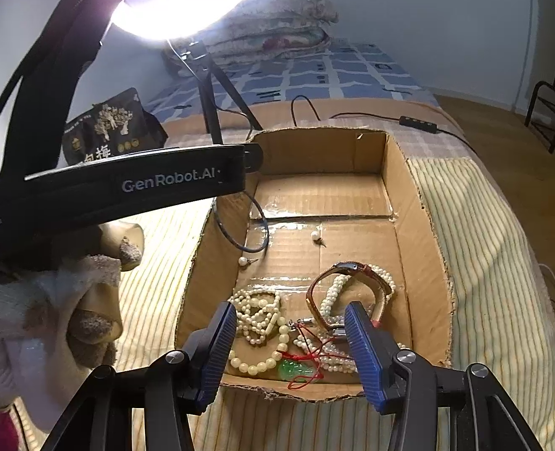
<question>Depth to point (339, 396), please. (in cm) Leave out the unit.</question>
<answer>10.9</answer>
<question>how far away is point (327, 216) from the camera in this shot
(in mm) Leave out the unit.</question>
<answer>265</answer>
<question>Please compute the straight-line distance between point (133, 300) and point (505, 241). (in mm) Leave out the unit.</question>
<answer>417</answer>
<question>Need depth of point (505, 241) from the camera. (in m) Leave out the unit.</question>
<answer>0.202</answer>
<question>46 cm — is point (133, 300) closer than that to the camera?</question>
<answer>yes</answer>
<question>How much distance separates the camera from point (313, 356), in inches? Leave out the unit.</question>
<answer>6.7</answer>
